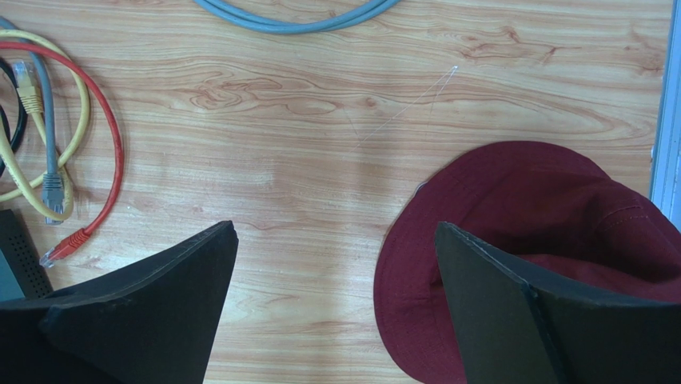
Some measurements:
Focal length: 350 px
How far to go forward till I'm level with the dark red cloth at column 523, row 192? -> It's 104mm.
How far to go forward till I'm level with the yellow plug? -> It's 186mm.
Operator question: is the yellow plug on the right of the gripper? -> No.
